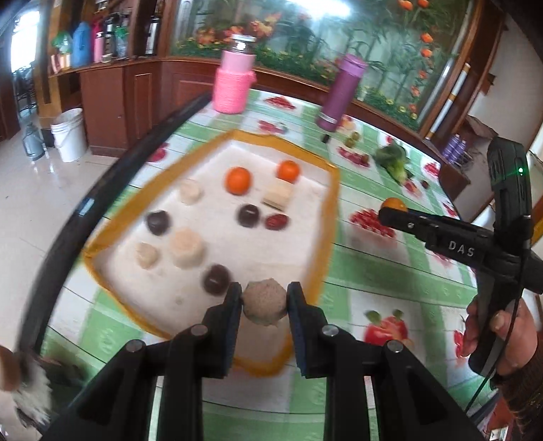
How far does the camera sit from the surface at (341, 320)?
20.3 cm
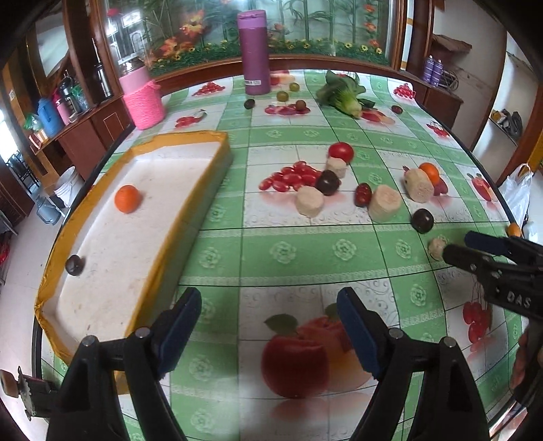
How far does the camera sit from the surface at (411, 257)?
17.5 cm
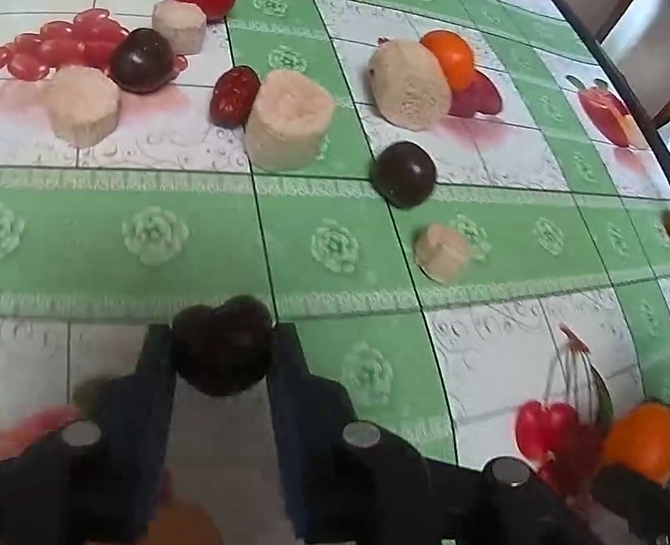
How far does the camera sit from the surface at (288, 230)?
18.5 cm
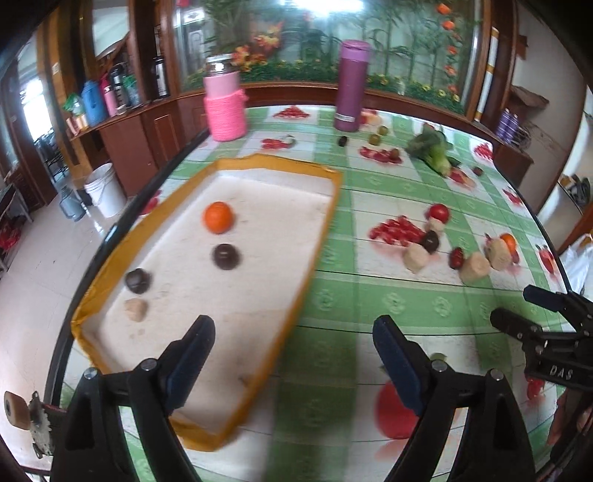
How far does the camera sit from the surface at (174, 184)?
31.9 cm
